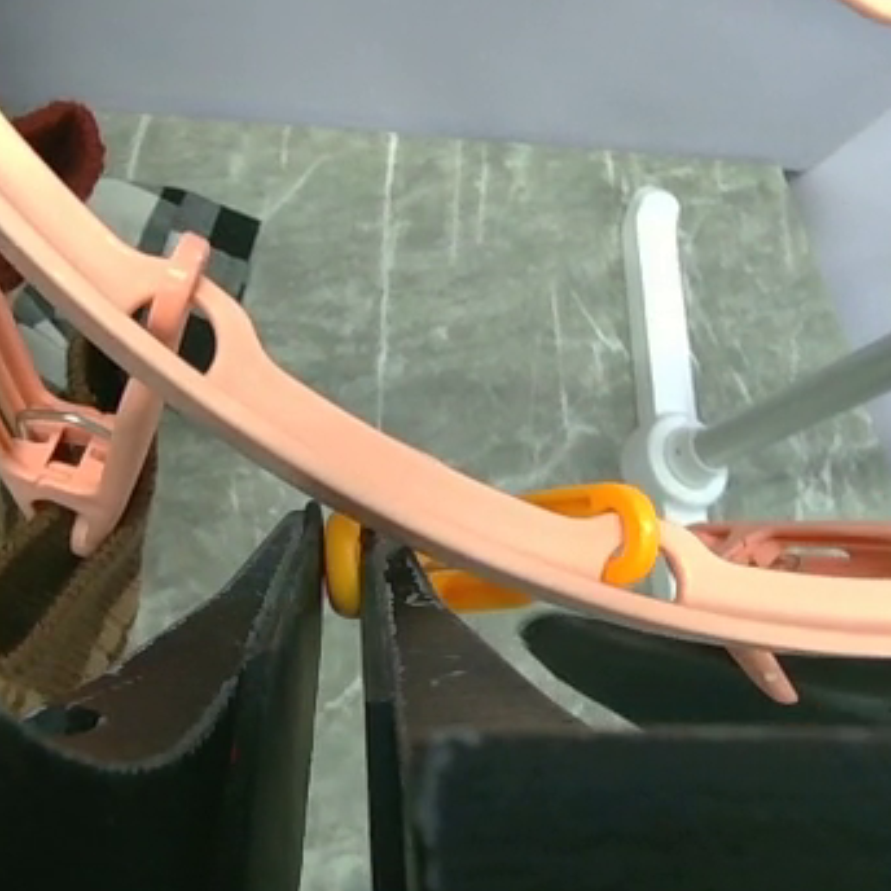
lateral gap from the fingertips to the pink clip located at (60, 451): 1.6 inches left
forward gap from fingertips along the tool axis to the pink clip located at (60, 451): 0.2 inches
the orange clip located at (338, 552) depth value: 5.5 inches
